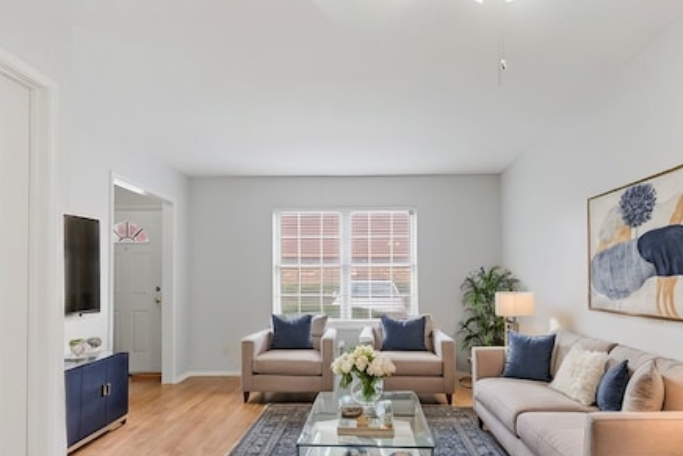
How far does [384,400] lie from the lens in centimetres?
340

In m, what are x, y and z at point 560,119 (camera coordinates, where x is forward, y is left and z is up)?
(4.13, -1.86, 0.91)

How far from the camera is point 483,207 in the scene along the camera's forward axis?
613 cm

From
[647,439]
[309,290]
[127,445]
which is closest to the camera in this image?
[647,439]

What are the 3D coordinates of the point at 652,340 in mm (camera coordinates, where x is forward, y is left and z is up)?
(2790, -1875, -681)

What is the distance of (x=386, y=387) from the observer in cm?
463

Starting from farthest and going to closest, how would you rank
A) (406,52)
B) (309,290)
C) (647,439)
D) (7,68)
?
(309,290), (406,52), (7,68), (647,439)

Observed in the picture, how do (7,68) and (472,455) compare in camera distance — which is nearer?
(7,68)

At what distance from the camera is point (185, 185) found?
621 cm

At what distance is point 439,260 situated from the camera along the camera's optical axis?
609 cm

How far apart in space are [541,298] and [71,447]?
4.23 m

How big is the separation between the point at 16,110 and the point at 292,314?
161 inches

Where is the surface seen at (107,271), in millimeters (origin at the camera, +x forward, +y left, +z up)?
(4304, 2057, -400)

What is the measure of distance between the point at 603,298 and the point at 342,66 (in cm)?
243

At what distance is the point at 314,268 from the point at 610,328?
3.73 m

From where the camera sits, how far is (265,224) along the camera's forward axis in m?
6.25

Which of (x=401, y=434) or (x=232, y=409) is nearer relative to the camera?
(x=401, y=434)

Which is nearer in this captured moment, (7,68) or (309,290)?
(7,68)

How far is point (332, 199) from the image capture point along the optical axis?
6247 mm

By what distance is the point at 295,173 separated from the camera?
6.06 metres

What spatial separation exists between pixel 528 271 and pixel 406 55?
10.1ft

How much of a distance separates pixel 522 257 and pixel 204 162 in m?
3.72

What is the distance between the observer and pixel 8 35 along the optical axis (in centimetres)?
238
